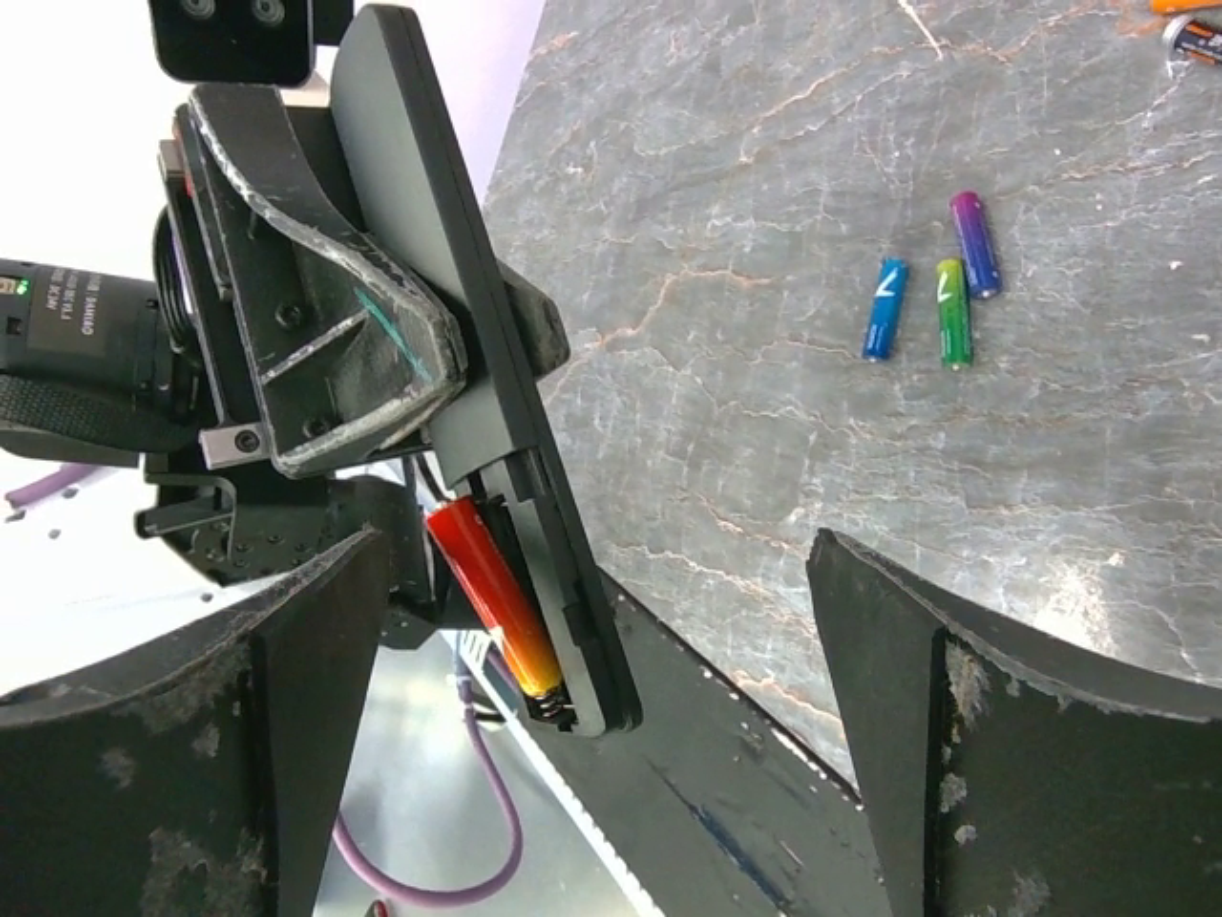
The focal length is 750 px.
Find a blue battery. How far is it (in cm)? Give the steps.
Pixel: (888, 297)
Edge pixels: (875, 359), (898, 260)
Size in the image = √((898 − 875)² + (359 − 260)²) = 102 px
True size ≈ 4.2 cm
Depth = focal length × true size / size in the image = 750 × 4.2 / 102 = 30.9 cm
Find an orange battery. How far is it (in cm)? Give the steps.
Pixel: (461, 533)
Edge pixels: (446, 507), (550, 691)
Size in the image = √((550 − 446)² + (691 − 507)²) = 211 px
True size ≈ 4.2 cm
Depth = focal length × true size / size in the image = 750 × 4.2 / 211 = 14.9 cm
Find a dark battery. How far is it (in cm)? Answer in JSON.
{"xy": [1190, 37], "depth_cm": 23.7}
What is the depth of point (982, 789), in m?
0.084
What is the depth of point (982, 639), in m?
0.092
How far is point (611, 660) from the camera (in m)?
0.137
